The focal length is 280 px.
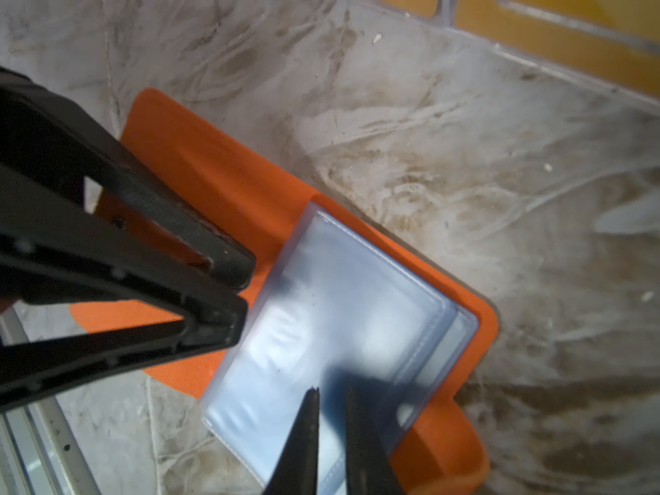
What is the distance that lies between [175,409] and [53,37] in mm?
291

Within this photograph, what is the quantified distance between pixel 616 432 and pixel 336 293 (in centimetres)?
8.4

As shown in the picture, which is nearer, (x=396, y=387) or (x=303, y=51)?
(x=396, y=387)

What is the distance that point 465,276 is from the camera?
90 millimetres

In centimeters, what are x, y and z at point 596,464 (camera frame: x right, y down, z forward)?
(7.2, 5.5, 7.4)

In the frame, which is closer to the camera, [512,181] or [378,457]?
[378,457]

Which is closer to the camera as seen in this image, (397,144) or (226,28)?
(397,144)

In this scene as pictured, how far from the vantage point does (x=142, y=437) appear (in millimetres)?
152

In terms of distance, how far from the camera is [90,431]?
173 mm

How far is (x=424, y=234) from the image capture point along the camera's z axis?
9.6cm

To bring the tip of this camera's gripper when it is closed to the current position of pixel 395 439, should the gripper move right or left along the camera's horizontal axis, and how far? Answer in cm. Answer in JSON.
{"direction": "right", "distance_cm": 2.1}

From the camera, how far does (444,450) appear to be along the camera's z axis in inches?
3.33

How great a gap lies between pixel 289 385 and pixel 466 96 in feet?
0.37

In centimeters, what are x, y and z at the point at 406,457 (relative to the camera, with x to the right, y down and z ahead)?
(2.4, 6.3, 8.8)

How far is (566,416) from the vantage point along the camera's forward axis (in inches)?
3.03

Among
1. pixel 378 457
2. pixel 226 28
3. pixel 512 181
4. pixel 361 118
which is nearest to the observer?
pixel 378 457

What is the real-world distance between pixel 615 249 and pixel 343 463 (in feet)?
0.34

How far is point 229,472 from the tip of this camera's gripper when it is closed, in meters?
0.07

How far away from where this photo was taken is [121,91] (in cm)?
18.0

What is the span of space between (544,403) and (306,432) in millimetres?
69

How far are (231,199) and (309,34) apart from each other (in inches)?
3.02

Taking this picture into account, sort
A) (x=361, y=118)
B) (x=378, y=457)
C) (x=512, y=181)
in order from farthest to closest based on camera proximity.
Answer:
(x=361, y=118), (x=512, y=181), (x=378, y=457)

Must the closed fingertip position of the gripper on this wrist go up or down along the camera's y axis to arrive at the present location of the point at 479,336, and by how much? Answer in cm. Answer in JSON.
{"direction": "up", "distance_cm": 2.4}

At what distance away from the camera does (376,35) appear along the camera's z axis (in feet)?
0.35

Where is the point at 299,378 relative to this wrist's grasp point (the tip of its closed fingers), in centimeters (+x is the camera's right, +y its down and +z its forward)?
(-1.2, -0.5, 0.7)

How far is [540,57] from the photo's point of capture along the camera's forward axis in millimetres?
83

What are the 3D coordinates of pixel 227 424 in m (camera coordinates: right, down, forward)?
(-0.041, 0.066, 0.112)
